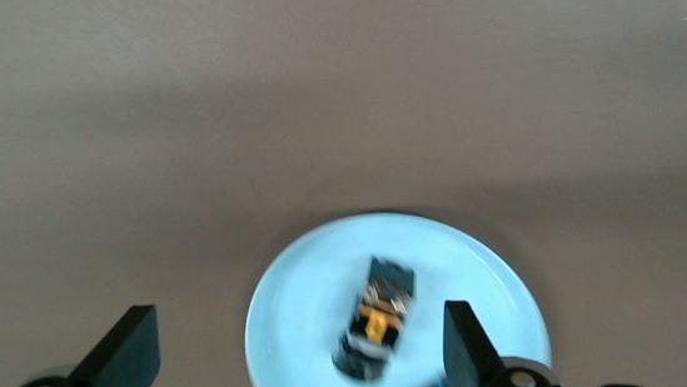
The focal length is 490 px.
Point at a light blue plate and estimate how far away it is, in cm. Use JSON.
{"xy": [303, 299], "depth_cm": 31.9}
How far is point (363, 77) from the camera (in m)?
0.286
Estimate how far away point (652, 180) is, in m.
0.275
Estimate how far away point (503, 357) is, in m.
0.297
